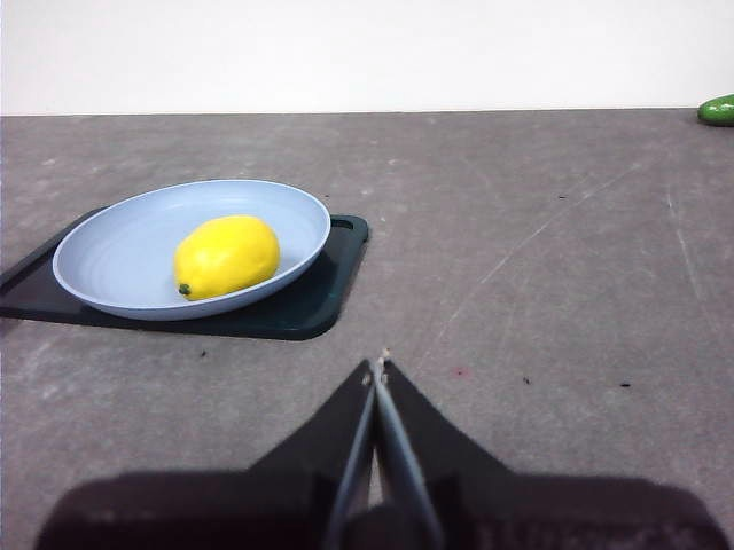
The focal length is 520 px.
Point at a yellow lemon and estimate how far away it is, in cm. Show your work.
Position in the image: (227, 257)
Opposite edges: (174, 268), (278, 242)
Span in the image = sqrt((278 - 174)^2 + (268 - 242)^2) = 107 px
Real span: about 6.8 cm
Depth = focal length * real span / span in the image = 520 * 6.8 / 107 = 33.0 cm
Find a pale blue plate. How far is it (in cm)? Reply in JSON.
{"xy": [115, 252], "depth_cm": 40.5}
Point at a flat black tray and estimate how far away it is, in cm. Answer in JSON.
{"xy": [310, 300], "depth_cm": 35.6}
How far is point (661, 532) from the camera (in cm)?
5.3
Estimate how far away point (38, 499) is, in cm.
24.3
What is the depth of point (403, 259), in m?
0.404
